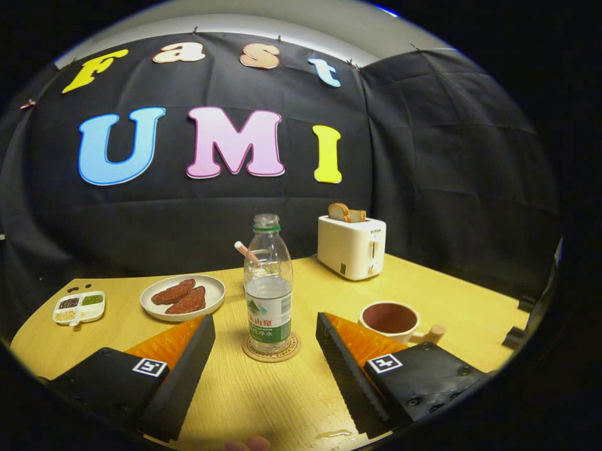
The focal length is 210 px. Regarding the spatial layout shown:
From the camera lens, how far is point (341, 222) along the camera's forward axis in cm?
53.7

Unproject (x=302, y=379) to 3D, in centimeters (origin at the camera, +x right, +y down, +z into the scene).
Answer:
(1.3, 21.5, 18.4)

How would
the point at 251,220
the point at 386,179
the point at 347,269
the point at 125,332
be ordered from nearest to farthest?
the point at 125,332, the point at 347,269, the point at 251,220, the point at 386,179

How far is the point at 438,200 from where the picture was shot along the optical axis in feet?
2.686

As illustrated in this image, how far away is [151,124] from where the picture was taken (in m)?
0.444

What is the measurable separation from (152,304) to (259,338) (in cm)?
26.6

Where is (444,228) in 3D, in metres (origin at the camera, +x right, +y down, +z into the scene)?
(0.685, 0.005, 0.800)

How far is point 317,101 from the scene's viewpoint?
0.802 metres

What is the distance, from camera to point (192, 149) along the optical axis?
0.537 meters

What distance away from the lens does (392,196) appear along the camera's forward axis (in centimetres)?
99.8

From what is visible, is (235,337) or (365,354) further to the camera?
(235,337)

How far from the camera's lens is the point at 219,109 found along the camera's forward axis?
1.855 feet

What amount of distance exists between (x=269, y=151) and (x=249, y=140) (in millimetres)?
87

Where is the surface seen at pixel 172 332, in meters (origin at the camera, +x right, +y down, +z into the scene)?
(-0.077, 0.078, 0.093)

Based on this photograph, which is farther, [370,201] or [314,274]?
[370,201]

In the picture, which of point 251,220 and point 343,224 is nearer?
point 343,224

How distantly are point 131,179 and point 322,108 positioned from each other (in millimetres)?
856

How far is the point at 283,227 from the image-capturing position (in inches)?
29.30

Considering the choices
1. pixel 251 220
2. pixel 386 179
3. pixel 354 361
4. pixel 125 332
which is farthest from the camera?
pixel 386 179

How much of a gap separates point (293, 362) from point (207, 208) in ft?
1.775

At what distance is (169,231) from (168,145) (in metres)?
0.312

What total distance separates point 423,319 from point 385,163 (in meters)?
0.929

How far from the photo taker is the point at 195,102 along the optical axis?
51.6 cm
